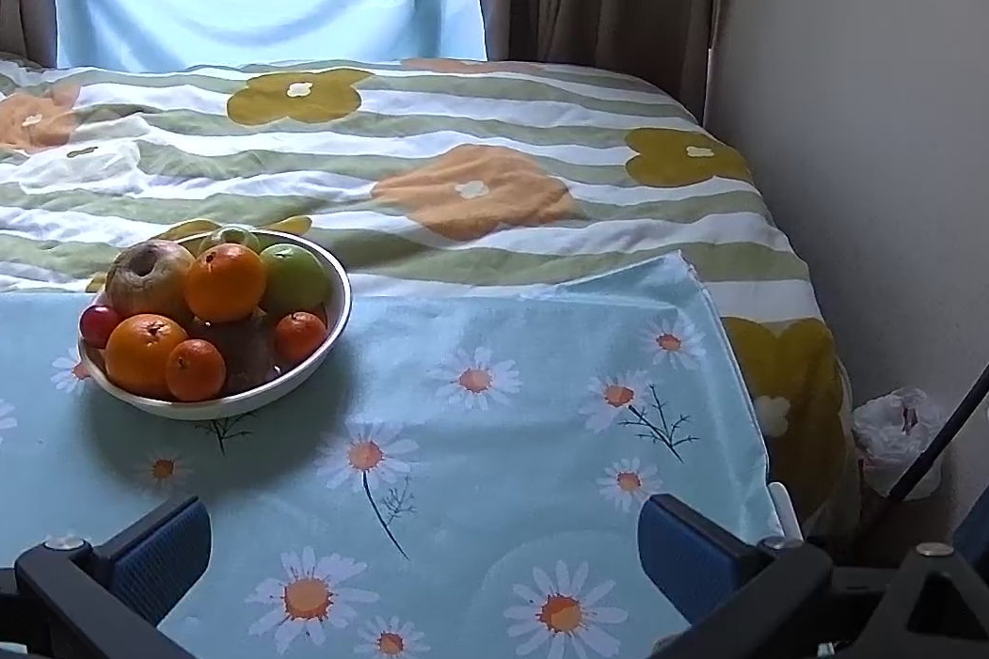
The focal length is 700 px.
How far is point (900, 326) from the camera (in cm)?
82.9
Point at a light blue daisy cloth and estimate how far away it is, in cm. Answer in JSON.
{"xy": [422, 524], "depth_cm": 38.8}
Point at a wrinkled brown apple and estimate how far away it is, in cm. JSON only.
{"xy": [146, 282], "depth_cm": 45.6}
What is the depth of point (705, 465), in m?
0.410
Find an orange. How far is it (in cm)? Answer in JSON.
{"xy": [224, 282], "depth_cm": 44.1}
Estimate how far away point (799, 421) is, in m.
0.688
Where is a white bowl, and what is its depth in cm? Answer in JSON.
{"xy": [340, 299], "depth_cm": 49.5}
